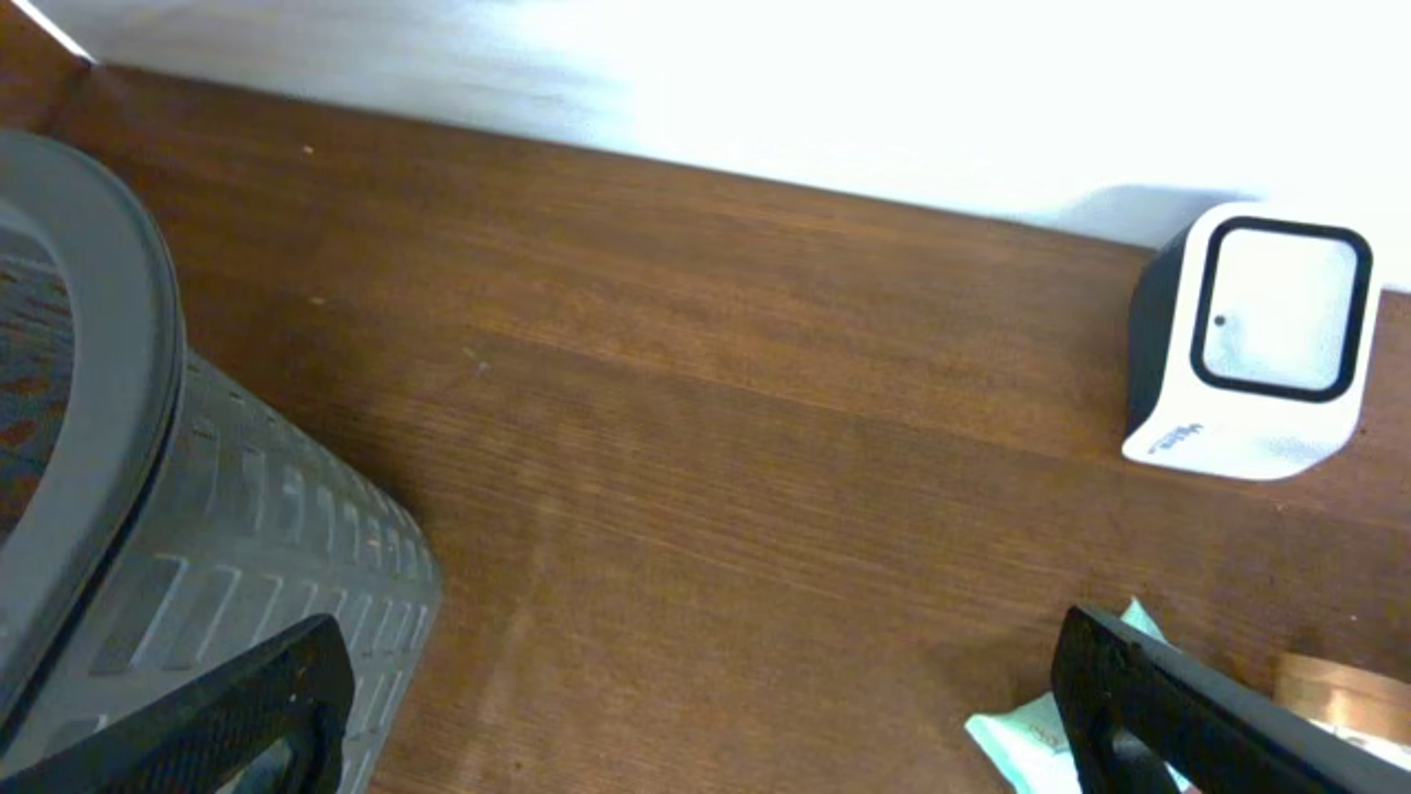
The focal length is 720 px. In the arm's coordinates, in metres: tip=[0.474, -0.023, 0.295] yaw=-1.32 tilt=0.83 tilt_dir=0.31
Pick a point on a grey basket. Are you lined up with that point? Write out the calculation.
Grey basket: pixel (199, 530)
Going straight down, the gripper lands at: (735, 674)
Error right in the image ~ -0.135 m
Error up in the image ~ 0.030 m
Image right, in the arm's axes = (cos(yaw), sin(yaw)) = (cos(-1.32), sin(-1.32)) = (0.248, -0.969)
Image up, in the arm's axes = (-sin(yaw), cos(yaw)) = (0.969, 0.248)
Move = error right * image right + error up * image up = -0.135 * (0.248, -0.969) + 0.030 * (0.969, 0.248) = (-0.004, 0.138) m
Goal = tip + move = (0.474, -0.023) + (-0.004, 0.138) = (0.470, 0.115) m
Length of the move = sqrt((-0.004)**2 + 0.138**2) = 0.138 m
Lined up (within 0.02 m)? 0.138 >= 0.02, so no
